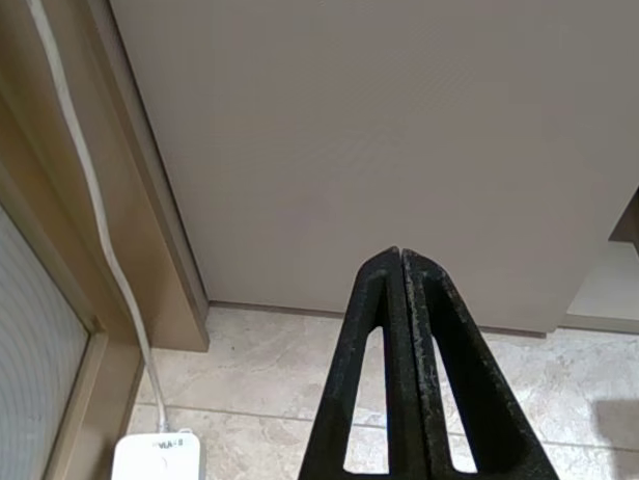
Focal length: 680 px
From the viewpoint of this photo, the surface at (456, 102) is 51.3 centimeters away.
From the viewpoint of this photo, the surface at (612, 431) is 73.0 centimeters away.
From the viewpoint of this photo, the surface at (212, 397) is 76.6 centimeters away.
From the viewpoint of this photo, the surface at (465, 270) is 69.6 centimeters away.
